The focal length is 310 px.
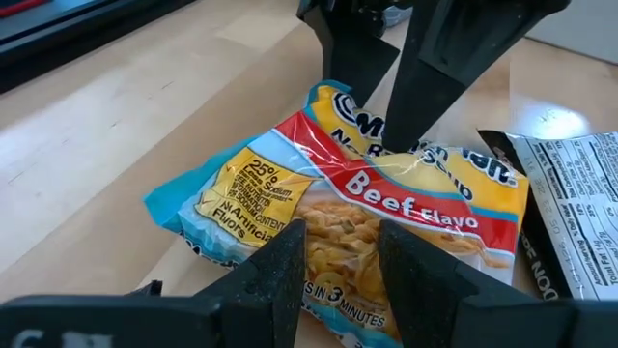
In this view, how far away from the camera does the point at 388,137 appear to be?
12.6cm

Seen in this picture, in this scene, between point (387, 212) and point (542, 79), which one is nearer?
point (387, 212)

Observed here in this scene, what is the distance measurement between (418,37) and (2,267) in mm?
177

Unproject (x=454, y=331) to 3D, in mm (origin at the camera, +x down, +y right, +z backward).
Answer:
(29, 27, -58)

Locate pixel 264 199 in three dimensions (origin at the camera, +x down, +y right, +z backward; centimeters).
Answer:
(0.8, -1.7, -11.1)

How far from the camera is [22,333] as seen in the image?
1.43 inches

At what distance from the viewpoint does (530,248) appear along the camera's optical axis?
0.144m

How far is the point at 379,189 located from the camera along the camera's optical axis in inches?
4.37

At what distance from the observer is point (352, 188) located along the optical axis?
0.111 m

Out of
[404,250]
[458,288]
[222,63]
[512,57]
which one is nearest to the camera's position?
[458,288]

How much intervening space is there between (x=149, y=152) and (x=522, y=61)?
26.7 cm

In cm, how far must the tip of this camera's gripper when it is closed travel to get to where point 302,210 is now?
1.5

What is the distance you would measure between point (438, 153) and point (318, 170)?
0.158ft

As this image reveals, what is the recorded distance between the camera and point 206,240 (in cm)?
10.6

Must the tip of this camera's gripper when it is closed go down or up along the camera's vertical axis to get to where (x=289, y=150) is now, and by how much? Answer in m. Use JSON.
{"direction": "up", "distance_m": 0.029}

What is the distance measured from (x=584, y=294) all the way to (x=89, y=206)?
0.210 m

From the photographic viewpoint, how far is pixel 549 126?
19.2 centimetres

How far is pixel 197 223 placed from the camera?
4.21 inches

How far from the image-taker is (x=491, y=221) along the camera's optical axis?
0.363ft

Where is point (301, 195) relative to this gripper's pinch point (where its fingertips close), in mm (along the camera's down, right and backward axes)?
(-13, -14, -1)

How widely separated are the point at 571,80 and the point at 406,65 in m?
0.187

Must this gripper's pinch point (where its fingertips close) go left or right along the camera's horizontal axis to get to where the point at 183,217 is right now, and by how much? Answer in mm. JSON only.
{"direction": "left", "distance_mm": 54}

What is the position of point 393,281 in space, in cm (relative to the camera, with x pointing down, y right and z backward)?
(3.0, 2.3, -8.9)

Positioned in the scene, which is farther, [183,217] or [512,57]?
[512,57]

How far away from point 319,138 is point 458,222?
0.191 feet

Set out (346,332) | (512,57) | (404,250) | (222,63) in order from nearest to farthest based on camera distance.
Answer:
(404,250) → (346,332) → (222,63) → (512,57)

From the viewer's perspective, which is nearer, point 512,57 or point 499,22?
point 499,22
